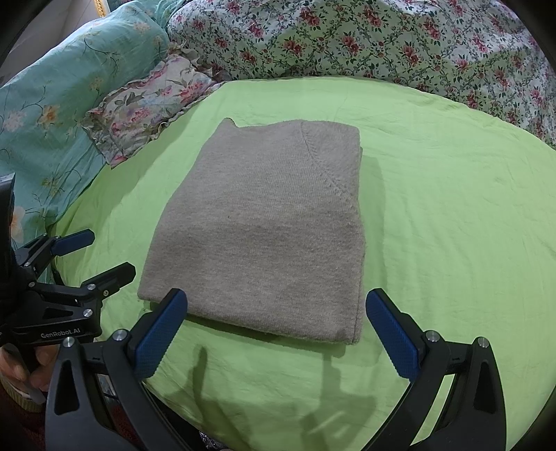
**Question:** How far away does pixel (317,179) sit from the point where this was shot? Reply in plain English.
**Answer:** The depth is 209 millimetres.

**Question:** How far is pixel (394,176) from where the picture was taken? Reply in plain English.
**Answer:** Roughly 252 millimetres.

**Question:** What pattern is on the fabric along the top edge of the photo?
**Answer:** Red flowers with green leaves

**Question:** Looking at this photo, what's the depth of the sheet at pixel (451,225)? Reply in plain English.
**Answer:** I'd estimate 191 millimetres.

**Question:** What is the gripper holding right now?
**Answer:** Nothing

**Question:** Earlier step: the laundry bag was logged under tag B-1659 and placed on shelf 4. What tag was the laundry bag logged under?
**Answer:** B-1659

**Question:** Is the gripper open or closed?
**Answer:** The gripper is open.

